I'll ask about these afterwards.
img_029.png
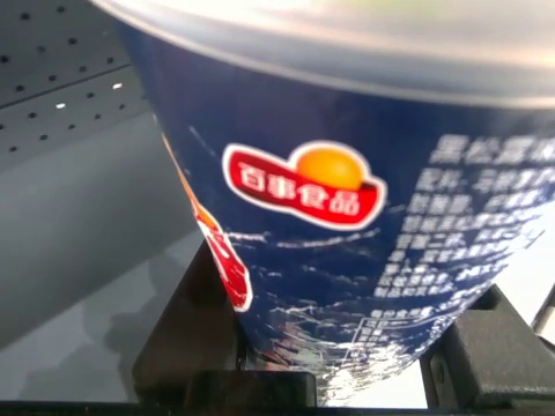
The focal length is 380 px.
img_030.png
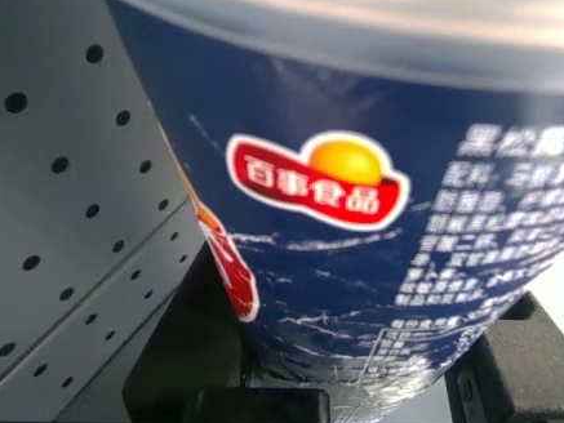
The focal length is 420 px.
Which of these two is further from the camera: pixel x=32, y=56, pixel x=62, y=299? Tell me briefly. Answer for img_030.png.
Pixel x=62, y=299 is the more distant one.
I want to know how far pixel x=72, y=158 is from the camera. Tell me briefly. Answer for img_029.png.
13.0 inches or so.
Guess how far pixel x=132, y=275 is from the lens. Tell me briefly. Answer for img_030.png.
The camera is 7.4 inches from pixel x=132, y=275.
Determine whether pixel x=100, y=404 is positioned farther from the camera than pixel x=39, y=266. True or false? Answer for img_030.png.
true
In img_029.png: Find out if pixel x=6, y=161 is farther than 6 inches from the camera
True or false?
true
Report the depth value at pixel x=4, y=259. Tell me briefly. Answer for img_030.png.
It's about 5.2 inches away.
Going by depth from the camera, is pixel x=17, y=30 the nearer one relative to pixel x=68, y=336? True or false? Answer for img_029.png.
false
